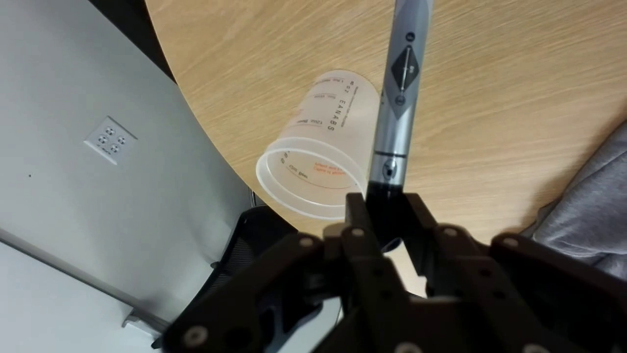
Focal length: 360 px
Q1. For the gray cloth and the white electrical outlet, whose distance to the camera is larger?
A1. the white electrical outlet

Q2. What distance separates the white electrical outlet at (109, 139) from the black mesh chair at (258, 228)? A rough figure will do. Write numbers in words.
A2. twenty-three inches

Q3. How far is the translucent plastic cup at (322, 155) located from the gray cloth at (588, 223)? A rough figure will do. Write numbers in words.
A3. eleven inches

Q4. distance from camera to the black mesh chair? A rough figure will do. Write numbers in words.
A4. fifty-four inches

